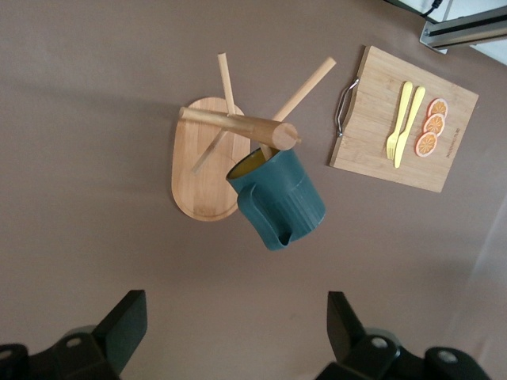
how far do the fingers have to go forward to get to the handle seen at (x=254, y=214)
In the pointing direction, the distance still to close between the jaws and the handle seen at (x=254, y=214) is 5.9 inches.

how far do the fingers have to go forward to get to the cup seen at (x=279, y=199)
In the pointing direction, the distance still to close between the jaws and the cup seen at (x=279, y=199) is 6.1 inches.

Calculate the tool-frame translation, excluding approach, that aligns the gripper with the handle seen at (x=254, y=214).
The alignment correction needed for the handle seen at (x=254, y=214) in the gripper's frame is 0.3 inches to the right and 1.1 inches up.

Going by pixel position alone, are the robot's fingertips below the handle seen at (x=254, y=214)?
Yes.

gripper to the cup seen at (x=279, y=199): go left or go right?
From the hand's current position, the cup seen at (x=279, y=199) is to the right.

